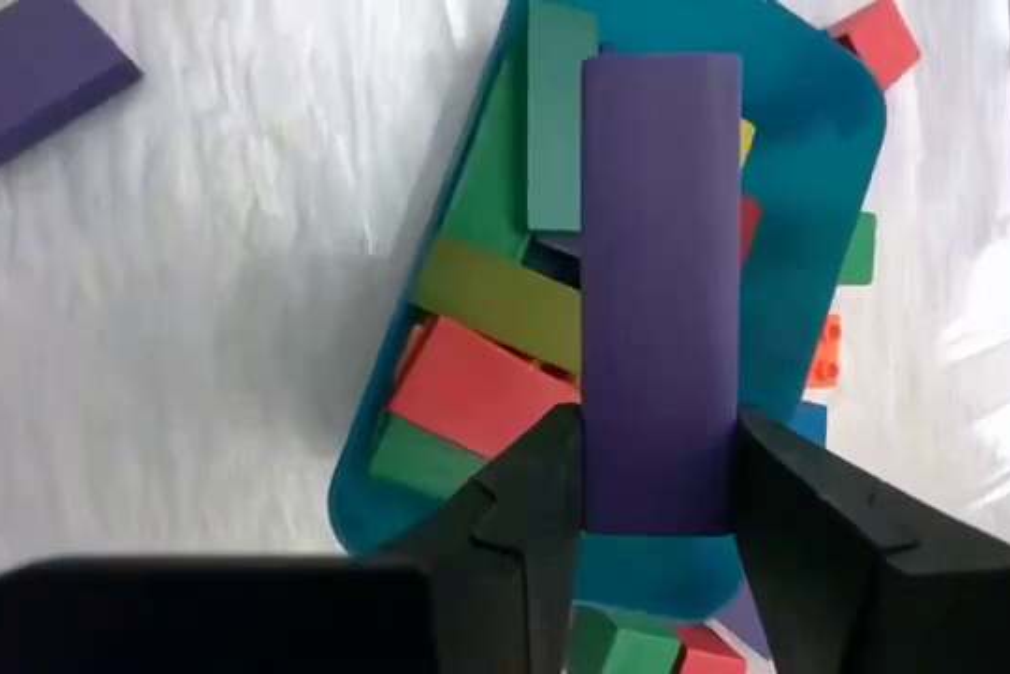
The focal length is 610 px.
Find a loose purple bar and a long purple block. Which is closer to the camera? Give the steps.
Loose purple bar: at (43, 85), depth ~ 15.9 cm
Long purple block: at (657, 244), depth ~ 9.2 cm
Compare the depths: 9.2 < 15.9
Answer: long purple block
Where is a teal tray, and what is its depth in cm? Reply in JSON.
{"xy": [386, 512], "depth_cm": 16.6}
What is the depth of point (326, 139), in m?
0.20
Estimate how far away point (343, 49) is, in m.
0.20
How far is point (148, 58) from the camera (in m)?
0.18
